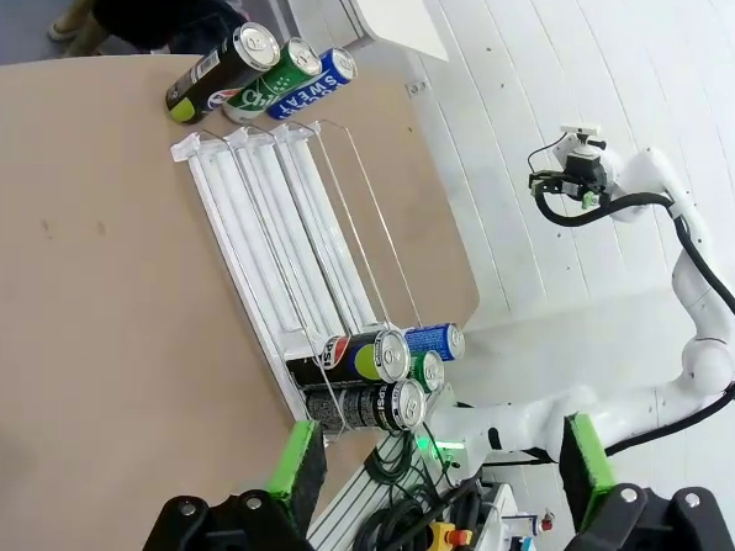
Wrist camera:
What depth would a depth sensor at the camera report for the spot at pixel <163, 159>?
433 mm

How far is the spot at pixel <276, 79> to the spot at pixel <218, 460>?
411 mm

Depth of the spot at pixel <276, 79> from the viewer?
460 mm

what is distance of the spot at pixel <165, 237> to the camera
419 mm

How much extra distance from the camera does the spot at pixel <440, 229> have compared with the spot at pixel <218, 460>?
572 mm

